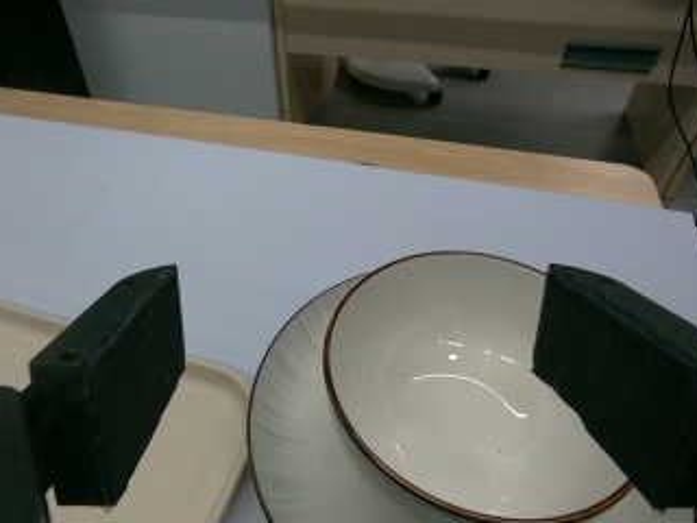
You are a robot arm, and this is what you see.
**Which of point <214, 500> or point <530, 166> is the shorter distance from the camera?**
point <214, 500>

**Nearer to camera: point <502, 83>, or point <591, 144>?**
point <591, 144>

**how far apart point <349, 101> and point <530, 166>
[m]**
1.47 m

